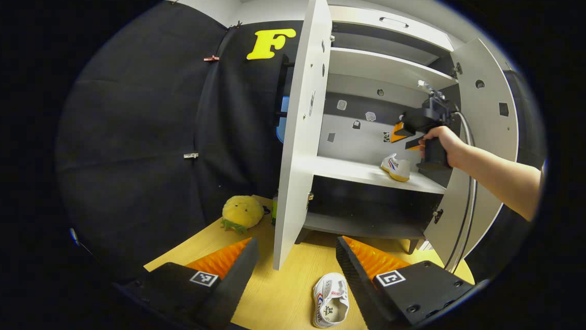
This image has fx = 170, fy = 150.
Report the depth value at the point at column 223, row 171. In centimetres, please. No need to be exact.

93 centimetres

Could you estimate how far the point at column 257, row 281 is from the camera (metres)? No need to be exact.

0.35 metres

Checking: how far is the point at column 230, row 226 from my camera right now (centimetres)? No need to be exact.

55 centimetres

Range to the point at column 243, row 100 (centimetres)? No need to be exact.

86 centimetres

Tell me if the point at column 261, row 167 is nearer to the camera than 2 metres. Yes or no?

yes

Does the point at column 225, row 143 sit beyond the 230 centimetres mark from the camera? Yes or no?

no

